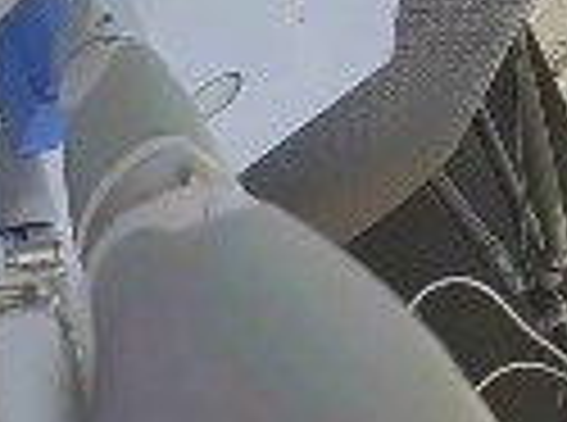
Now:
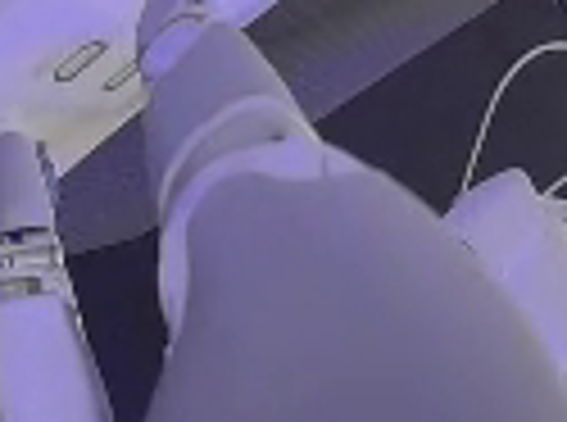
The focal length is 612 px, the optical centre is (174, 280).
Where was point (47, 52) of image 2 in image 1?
out of view
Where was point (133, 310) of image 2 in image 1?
out of view
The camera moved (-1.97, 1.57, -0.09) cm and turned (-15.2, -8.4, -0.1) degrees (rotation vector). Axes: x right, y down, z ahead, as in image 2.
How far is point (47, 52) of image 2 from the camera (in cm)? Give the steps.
Same point in image 1: out of view, so can't triangulate
Depth ≈ 20.6 cm
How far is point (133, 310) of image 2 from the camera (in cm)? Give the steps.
Same point in image 1: out of view, so can't triangulate
Depth ≈ 103.6 cm
